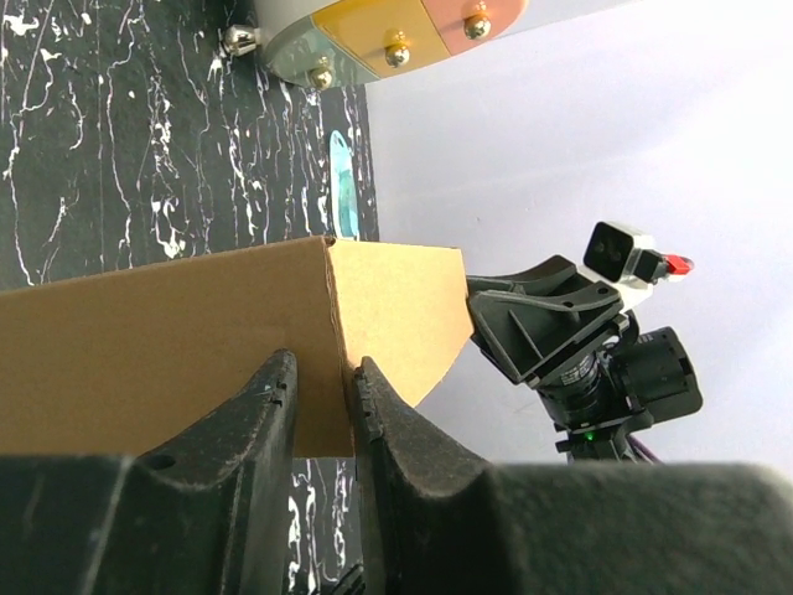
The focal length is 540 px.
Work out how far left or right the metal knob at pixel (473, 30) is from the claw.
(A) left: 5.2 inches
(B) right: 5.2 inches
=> (B) right: 5.2 inches
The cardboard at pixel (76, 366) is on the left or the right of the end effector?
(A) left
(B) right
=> (A) left
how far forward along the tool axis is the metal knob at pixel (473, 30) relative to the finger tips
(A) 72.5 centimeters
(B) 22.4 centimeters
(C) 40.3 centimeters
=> (C) 40.3 centimeters
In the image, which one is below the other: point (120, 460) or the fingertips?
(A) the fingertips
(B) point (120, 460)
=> (B) point (120, 460)
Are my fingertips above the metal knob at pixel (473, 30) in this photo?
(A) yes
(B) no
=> (B) no
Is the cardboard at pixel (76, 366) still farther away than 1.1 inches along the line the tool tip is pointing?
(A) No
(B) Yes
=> (A) No
